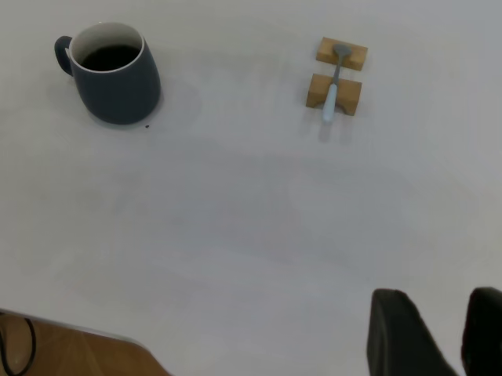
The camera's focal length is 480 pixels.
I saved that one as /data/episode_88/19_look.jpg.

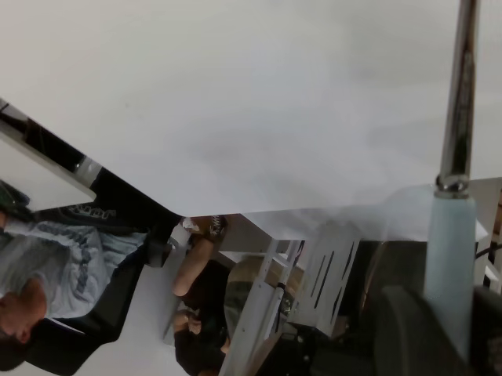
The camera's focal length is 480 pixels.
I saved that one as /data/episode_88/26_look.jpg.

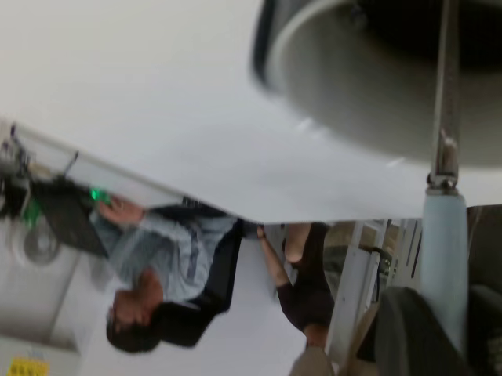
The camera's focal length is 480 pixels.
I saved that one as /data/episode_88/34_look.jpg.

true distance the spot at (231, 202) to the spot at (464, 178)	374 mm
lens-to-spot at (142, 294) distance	1732 mm
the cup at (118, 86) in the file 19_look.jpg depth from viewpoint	510 mm
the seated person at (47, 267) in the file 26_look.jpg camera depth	1631 mm
